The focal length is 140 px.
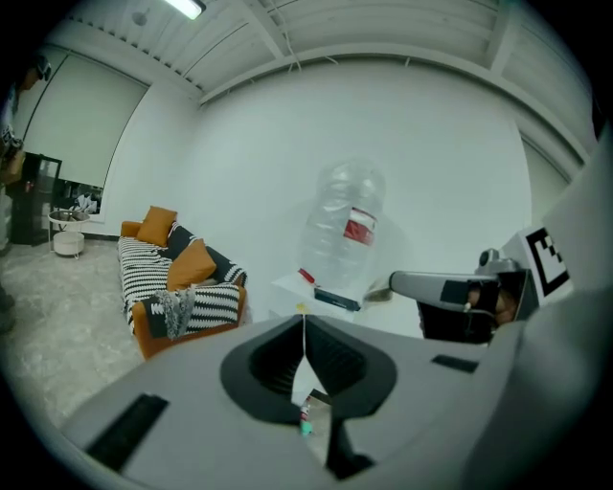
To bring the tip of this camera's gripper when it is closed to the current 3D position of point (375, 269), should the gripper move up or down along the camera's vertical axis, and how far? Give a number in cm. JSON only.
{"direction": "down", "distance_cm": 6.1}

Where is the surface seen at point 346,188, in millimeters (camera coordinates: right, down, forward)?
(128, -190, 447)

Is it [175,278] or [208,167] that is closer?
[175,278]

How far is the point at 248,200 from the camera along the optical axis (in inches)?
39.52

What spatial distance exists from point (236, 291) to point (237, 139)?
1392 millimetres

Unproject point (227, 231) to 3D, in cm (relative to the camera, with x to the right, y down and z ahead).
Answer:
(-63.7, -11.9, 107.0)

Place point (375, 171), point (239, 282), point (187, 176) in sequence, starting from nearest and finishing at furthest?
point (375, 171) < point (239, 282) < point (187, 176)

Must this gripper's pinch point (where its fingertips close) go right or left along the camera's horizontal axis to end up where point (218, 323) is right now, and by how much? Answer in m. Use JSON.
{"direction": "left", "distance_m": 0.509}

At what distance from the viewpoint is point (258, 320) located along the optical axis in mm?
911

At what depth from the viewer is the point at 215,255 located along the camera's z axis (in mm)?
1051

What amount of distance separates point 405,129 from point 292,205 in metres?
0.84

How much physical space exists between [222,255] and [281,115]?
127.3 cm

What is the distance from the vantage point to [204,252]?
93.5 cm

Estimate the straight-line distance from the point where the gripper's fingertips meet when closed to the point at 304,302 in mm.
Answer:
357

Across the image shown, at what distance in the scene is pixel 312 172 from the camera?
826mm

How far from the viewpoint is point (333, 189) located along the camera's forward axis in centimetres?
46.4

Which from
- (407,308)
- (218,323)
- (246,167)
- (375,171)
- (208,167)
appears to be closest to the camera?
(375,171)

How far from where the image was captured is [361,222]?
1.468ft

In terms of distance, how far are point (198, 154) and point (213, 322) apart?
1.99 m

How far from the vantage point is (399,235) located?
631 mm

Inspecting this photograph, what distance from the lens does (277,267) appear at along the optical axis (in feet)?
2.87

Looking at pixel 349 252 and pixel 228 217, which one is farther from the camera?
pixel 228 217

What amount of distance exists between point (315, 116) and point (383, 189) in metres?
0.85

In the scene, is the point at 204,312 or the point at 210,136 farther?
the point at 210,136

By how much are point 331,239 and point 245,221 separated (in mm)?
769

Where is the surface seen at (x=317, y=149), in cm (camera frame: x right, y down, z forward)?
(6.5, -61.6, 82.5)

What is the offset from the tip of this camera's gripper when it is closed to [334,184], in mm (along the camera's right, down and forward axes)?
(85, -263, 354)
